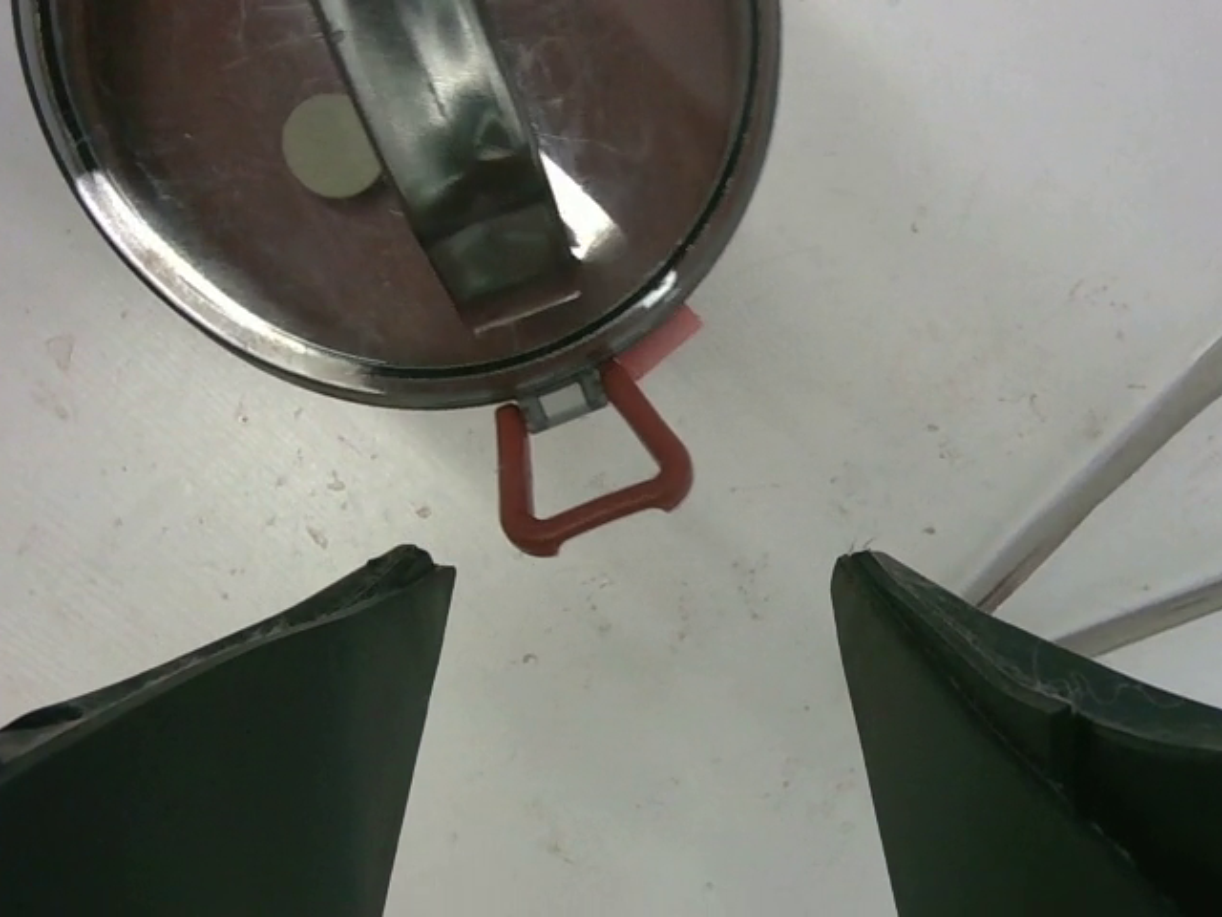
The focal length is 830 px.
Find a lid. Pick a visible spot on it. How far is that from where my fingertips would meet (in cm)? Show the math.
Where the fingertips would meet: pixel (635, 559), depth: about 14.9 cm
Lid: pixel (419, 186), depth: about 13.1 cm
Forward = object depth - fingertip depth = 13.1 - 14.9 = -1.8 cm
Right of the fingertips: about -3.4 cm
Down from the fingertips: about -6.1 cm
Total distance = sqrt(forward^2 + right^2 + down^2) = sqrt((-1.8)^2 + (-3.4)^2 + (-6.1)^2) = 7.2 cm
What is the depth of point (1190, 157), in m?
0.361
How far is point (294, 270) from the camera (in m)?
0.166
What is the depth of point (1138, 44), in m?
0.353
